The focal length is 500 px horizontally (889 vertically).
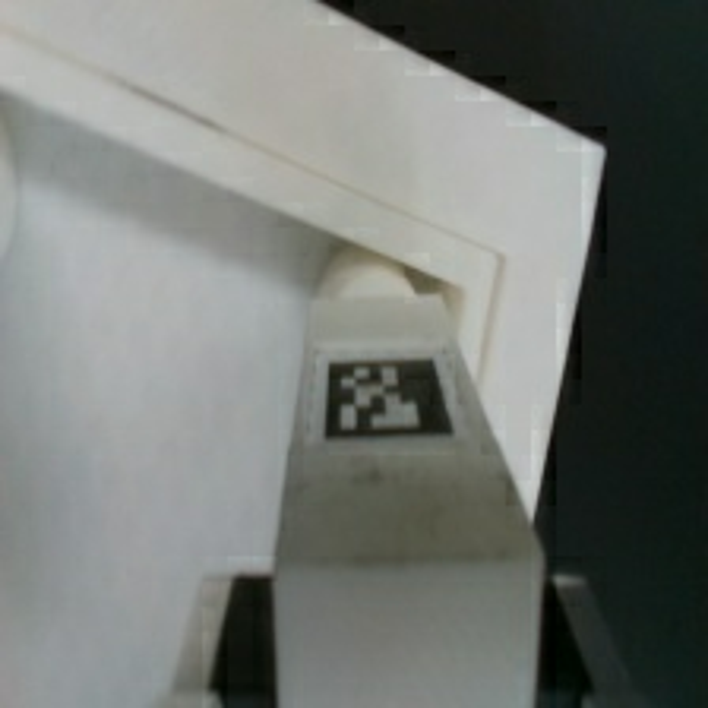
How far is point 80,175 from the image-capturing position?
0.458 ft

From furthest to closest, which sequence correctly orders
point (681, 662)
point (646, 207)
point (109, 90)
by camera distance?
point (681, 662)
point (646, 207)
point (109, 90)

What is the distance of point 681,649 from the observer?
0.610 feet

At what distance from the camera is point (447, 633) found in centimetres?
6.2

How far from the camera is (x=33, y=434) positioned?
0.15 meters

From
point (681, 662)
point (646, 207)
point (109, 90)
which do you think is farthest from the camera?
point (681, 662)

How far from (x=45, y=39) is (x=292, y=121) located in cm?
5.4

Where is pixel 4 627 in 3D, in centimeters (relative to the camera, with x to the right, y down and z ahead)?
(-11.4, 5.0, 16.0)

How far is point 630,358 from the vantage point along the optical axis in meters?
0.17

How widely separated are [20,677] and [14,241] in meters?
0.08

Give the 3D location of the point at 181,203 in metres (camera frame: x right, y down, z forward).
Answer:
(-0.051, -0.023, 0.144)

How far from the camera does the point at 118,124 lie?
0.372 feet

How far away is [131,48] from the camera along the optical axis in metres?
0.11

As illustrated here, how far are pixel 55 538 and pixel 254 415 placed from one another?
0.215ft

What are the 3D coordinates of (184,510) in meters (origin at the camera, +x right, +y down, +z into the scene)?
(-0.055, 0.029, 0.159)

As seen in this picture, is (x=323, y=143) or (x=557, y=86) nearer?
(x=323, y=143)

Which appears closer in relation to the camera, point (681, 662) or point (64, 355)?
point (64, 355)

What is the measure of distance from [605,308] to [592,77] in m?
0.04

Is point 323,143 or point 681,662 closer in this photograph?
point 323,143

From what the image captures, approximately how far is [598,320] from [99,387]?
156 millimetres

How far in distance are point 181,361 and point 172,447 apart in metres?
0.02

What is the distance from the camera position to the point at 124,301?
146 mm

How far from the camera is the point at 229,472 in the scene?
158 millimetres
